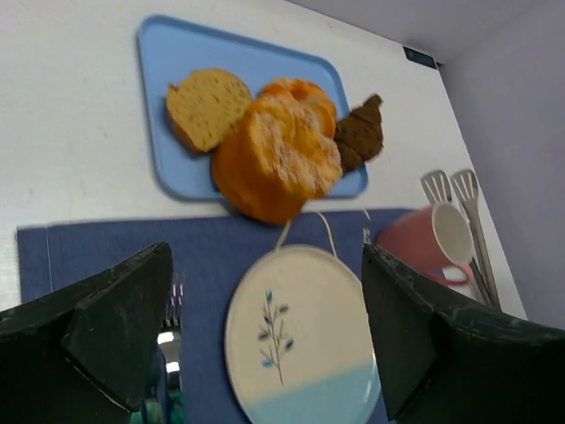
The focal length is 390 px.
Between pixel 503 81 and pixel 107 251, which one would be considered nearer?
pixel 107 251

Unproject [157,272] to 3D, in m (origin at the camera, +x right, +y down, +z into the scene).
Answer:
(-0.042, 0.020, 0.129)

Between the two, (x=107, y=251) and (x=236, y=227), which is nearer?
(x=107, y=251)

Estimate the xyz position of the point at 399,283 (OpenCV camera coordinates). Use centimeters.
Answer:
(3.0, 1.9, 10.2)

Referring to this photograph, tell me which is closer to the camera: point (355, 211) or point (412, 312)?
point (412, 312)

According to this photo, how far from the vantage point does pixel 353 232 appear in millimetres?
519

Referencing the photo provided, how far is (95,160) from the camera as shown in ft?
1.174

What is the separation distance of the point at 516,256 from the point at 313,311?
55.7 centimetres

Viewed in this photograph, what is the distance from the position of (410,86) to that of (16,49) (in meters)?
0.639

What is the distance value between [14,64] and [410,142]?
22.73 inches

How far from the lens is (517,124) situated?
78.0 cm

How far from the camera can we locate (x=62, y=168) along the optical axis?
339 mm

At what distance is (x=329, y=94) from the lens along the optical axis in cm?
58.7

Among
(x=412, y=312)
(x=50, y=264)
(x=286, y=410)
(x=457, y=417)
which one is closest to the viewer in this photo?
(x=457, y=417)

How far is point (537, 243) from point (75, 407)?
865mm

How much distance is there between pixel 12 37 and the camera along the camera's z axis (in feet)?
1.143

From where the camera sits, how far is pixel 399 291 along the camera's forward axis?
0.332 ft

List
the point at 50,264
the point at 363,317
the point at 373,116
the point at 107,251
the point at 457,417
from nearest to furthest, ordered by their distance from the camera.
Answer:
the point at 457,417 < the point at 50,264 < the point at 107,251 < the point at 363,317 < the point at 373,116

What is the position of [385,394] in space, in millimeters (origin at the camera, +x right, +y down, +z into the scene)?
(30, 53, 114)

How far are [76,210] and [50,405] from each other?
0.983ft

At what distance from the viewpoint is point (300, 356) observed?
0.409 meters

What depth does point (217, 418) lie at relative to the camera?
1.131 ft

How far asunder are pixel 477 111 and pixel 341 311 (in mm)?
617
